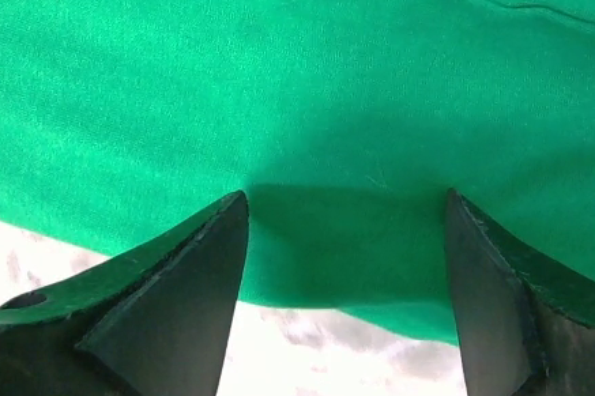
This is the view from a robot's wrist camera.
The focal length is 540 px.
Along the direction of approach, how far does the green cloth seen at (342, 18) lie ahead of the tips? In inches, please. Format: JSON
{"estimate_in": 1.0}
